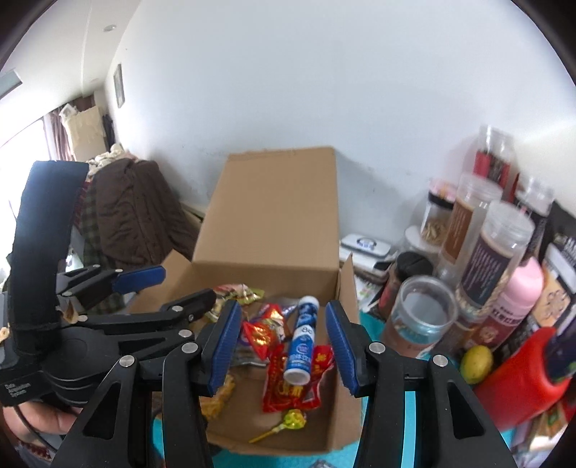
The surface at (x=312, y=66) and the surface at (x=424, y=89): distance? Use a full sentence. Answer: The Euclidean distance from the surface at (x=312, y=66) to the surface at (x=424, y=89) measures 0.214 m.
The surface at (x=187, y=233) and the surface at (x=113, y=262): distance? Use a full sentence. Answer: The Euclidean distance from the surface at (x=187, y=233) to the surface at (x=113, y=262) measures 0.314 m.
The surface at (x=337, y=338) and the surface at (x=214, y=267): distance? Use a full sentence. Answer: The Euclidean distance from the surface at (x=337, y=338) to the surface at (x=214, y=267) measures 0.278 m.
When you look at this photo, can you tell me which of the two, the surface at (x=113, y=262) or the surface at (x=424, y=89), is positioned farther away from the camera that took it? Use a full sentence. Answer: Of the surface at (x=113, y=262) and the surface at (x=424, y=89), the one farther from the camera is the surface at (x=113, y=262).
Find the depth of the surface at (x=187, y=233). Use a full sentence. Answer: In this image, the depth of the surface at (x=187, y=233) is roughly 0.800 m.
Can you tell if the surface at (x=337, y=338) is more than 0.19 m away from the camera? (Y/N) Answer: N.
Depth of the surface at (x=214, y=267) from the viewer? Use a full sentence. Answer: The surface at (x=214, y=267) appears at a camera distance of 0.336 m.
